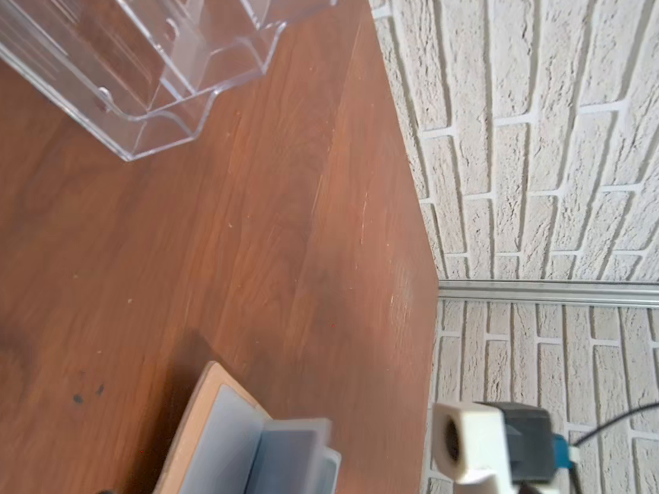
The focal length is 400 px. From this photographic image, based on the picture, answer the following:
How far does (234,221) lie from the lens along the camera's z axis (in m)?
0.217

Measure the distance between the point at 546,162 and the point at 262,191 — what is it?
0.492 meters

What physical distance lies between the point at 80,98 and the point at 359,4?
330mm

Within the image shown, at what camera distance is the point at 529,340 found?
0.804 meters

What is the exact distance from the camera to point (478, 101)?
1.697 ft

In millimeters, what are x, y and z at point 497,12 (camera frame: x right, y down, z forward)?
(170, -222, 428)

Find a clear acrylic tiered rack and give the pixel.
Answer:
[128, 63]

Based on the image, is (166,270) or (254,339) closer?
(166,270)

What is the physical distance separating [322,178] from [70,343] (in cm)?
22.2

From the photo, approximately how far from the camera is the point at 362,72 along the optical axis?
0.408m

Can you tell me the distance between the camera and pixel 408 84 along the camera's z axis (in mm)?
512

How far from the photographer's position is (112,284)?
0.486 ft

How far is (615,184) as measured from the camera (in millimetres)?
590

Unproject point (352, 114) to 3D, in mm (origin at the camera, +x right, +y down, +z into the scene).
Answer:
(20, -114, 383)

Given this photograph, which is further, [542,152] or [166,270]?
[542,152]

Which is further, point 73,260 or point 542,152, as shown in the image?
point 542,152

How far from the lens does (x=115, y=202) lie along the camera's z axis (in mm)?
151

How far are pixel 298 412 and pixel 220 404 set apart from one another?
10.4cm
